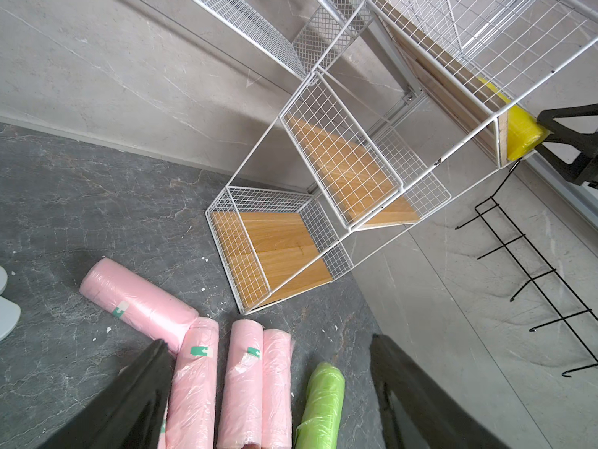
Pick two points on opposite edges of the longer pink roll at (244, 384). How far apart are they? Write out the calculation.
Real size ≈ 4.9 cm
Edge pixels: (224, 384), (262, 385)
Size in pixels = √((262 - 224)² + (385 - 384)²) = 38 px
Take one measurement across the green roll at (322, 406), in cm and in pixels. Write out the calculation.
Real size ≈ 5.3 cm
Edge pixels: (306, 404), (341, 410)
Size in pixels = √((341 - 306)² + (410 - 404)²) = 36 px
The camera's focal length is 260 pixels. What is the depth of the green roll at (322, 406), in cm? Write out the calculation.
Distance from the camera = focal length · real size / size in pixels = 260 · 5.3 / 36 = 38.3 cm
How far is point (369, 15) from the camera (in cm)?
32.4
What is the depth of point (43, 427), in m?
0.23
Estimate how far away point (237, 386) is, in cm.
32.0
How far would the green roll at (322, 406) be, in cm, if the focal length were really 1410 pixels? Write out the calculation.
Distance from the camera = focal length · real size / size in pixels = 1410 · 5.3 / 36 = 207.6 cm
